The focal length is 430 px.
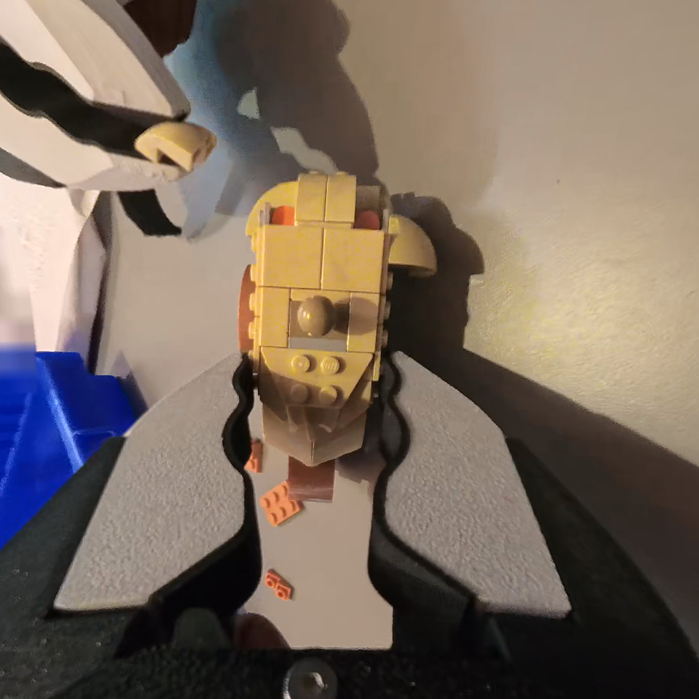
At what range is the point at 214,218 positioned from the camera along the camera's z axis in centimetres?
22.7

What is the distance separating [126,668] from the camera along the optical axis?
0.146ft

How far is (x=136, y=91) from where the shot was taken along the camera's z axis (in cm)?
11.3

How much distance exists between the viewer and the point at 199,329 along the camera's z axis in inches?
9.44

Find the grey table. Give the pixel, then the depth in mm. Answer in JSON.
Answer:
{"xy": [636, 160], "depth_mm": 122}

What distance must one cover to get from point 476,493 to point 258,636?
10.7cm

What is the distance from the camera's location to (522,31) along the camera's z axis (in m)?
0.14

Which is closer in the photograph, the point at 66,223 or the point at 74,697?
the point at 74,697

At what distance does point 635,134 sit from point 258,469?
18.8 cm

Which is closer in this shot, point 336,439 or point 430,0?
point 336,439

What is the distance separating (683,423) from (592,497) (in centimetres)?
3.0

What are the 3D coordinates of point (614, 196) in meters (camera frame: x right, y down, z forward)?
(0.069, -0.039, 0.125)

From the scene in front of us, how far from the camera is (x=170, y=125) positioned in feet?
0.38

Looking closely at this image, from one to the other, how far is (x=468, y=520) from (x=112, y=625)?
0.187ft

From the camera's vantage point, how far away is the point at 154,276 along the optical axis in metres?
0.27

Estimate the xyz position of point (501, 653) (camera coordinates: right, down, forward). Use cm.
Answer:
(2.0, 4.0, 5.4)

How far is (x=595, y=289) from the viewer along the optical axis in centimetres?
12.7
